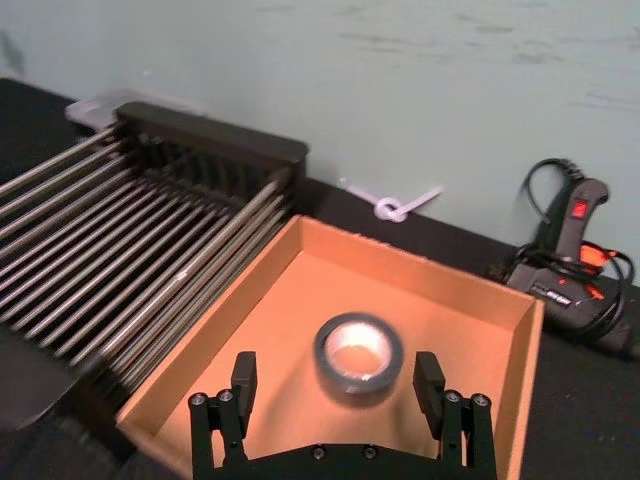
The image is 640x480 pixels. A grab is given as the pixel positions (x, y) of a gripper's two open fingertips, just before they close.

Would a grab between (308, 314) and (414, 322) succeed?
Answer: No

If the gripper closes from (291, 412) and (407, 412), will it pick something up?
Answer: No

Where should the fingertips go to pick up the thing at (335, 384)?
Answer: [[298, 359], [415, 374]]

